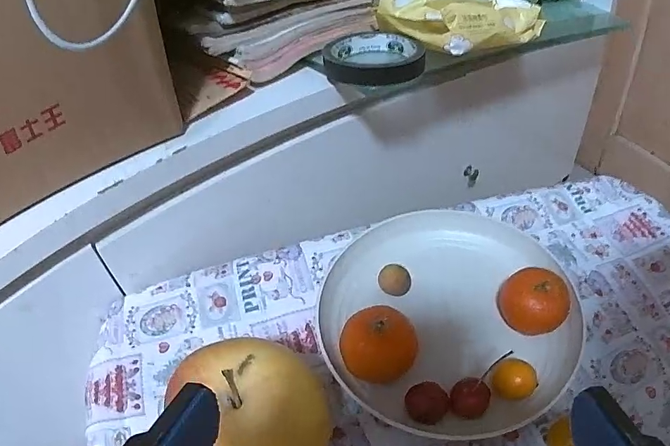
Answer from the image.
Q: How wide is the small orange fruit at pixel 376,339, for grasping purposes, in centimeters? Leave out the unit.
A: 4.9
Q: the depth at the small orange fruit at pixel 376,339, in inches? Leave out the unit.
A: 10.4
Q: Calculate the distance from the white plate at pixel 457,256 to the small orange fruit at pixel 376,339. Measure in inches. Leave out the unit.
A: 4.9
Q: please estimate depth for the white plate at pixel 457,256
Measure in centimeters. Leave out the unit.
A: 35.8
